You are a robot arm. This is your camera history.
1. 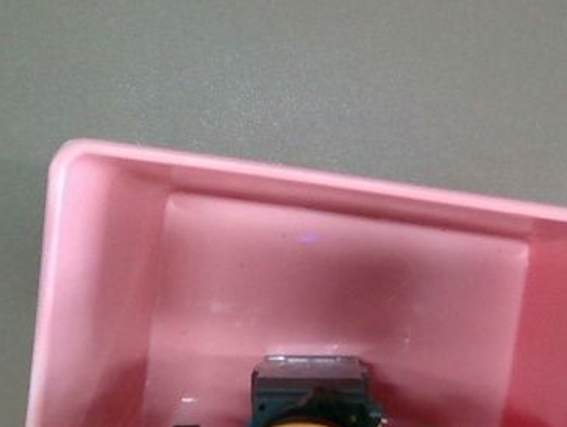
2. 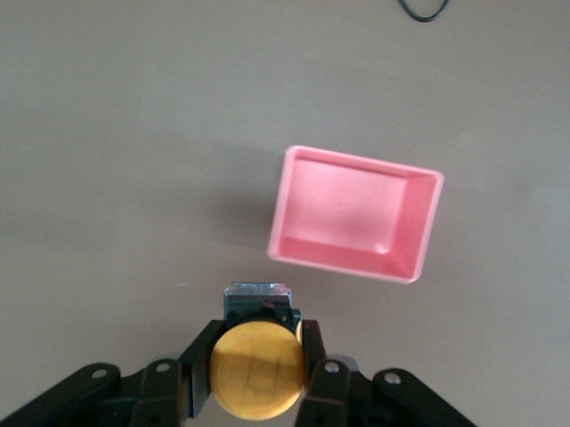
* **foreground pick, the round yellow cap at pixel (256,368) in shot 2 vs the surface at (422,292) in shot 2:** round yellow cap at pixel (256,368) in shot 2
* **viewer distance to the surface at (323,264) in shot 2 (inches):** 13.1
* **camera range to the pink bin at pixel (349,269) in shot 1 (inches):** 8.2
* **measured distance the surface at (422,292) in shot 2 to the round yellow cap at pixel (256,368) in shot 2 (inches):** 12.9
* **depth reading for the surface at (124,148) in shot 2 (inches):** 15.0
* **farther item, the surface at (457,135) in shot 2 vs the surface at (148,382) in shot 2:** surface at (457,135) in shot 2
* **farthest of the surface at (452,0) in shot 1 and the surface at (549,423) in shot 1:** surface at (452,0) in shot 1
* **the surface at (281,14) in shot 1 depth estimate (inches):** 8.2
